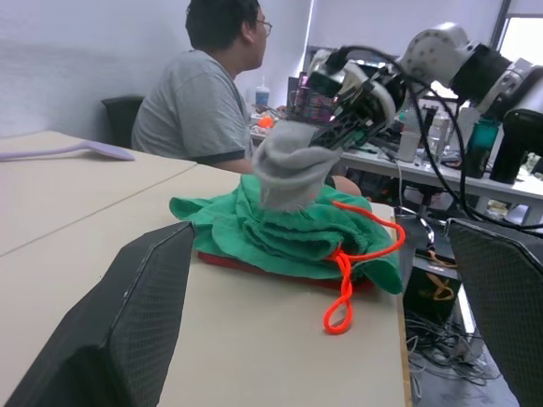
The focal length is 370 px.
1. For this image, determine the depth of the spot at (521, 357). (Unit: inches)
2.8
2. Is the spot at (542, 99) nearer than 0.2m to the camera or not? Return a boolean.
False
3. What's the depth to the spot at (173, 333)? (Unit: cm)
8.2
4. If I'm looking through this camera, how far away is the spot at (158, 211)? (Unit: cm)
49.1
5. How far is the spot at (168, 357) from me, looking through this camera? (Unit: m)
0.079
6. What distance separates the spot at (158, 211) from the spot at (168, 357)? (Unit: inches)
17.0
